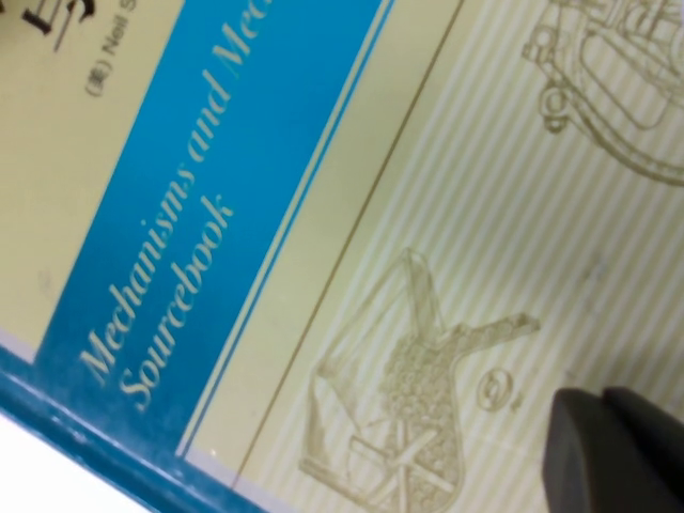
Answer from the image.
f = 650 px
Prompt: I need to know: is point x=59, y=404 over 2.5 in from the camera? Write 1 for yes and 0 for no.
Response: 1

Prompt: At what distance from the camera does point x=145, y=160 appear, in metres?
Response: 0.147

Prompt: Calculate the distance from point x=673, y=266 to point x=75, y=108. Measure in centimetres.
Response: 13.2

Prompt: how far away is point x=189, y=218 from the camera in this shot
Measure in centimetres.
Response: 14.4

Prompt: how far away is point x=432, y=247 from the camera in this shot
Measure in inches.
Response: 5.2

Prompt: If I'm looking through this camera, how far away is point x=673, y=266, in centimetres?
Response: 12.0

